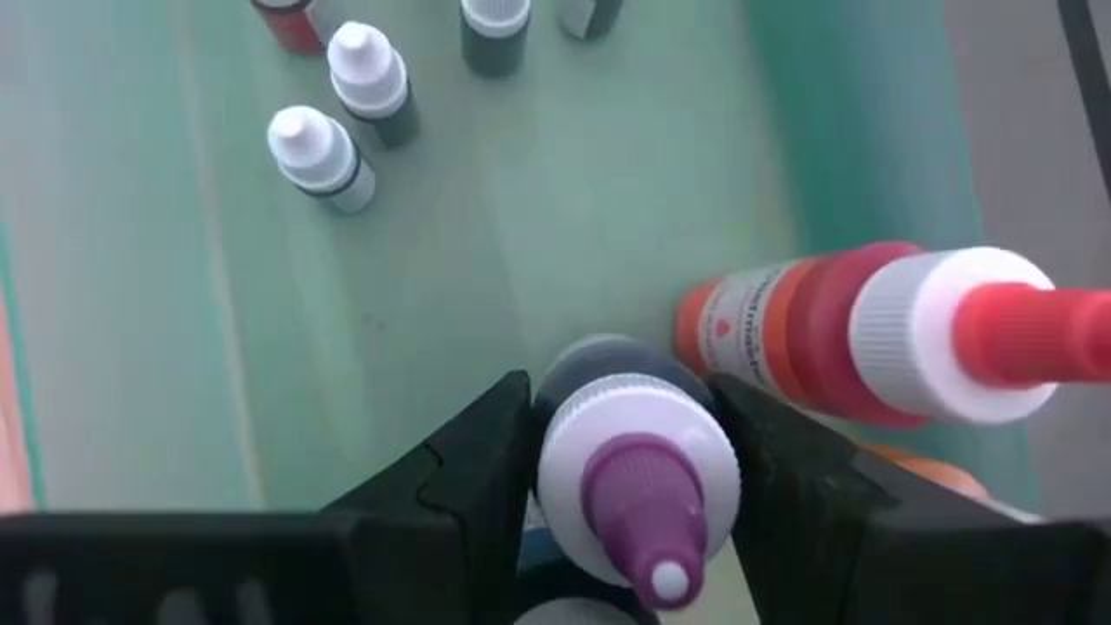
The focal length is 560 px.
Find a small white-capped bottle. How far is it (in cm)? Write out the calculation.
Location: (315, 150)
Edge pixels: (296, 184), (347, 134)
Span in pixels = √((347 − 296)² + (184 − 134)²) = 71 px
Physical span ≈ 1.7 cm
Depth = focal length × physical span / span in pixels = 560 × 1.7 / 71 = 13.4 cm
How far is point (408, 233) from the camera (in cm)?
15.9
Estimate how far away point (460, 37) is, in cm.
16.2
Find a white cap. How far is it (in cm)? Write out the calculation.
Location: (912, 296)
Edge pixels: (950, 251), (953, 421)
Span in pixels = √((953 − 950)² + (421 − 251)²) = 170 px
Physical span ≈ 2.6 cm
Depth = focal length × physical span / span in pixels = 560 × 2.6 / 170 = 8.6 cm
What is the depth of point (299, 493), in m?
0.152
